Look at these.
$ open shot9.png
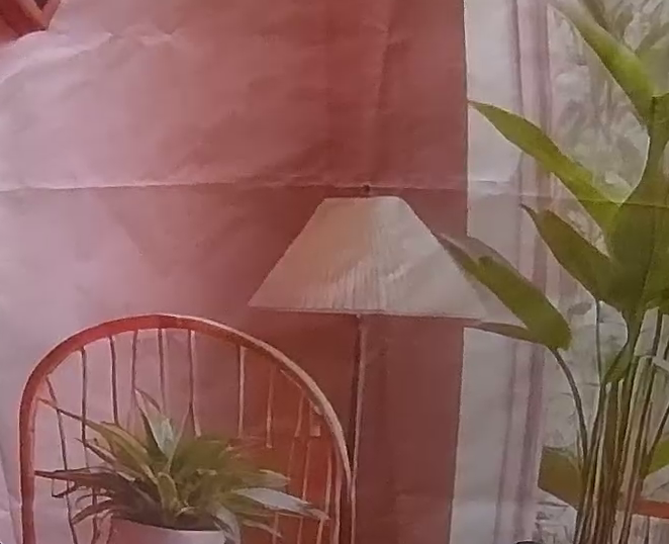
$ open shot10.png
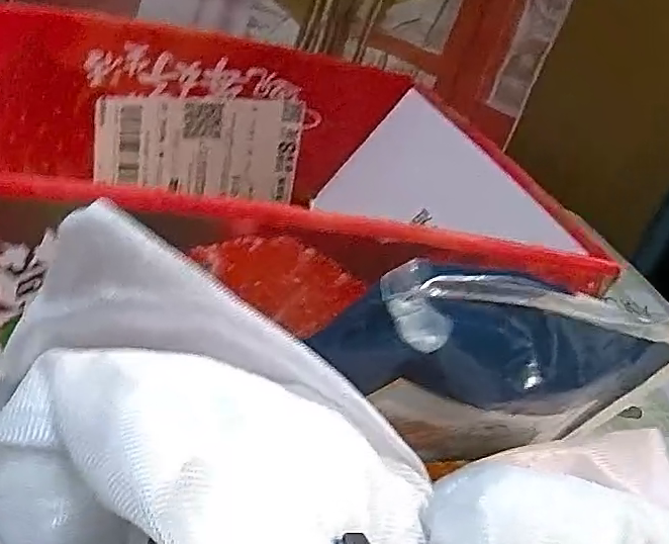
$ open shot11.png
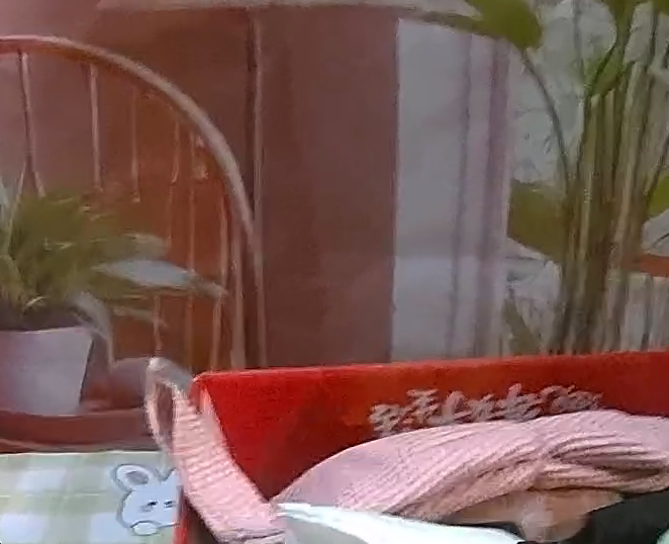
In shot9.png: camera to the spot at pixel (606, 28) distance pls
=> About 72.5 cm.
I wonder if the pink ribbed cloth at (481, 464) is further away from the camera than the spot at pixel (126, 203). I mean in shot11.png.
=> No.
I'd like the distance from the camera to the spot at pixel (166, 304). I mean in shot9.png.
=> Its depth is about 82.1 cm.
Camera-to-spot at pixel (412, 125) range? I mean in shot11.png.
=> 59.0 cm from the camera.
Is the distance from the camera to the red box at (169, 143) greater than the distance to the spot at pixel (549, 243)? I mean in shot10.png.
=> Yes.
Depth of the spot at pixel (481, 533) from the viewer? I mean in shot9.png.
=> 80.8 cm or so.
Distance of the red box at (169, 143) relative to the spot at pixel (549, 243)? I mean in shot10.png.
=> They're about 23.9 cm apart.
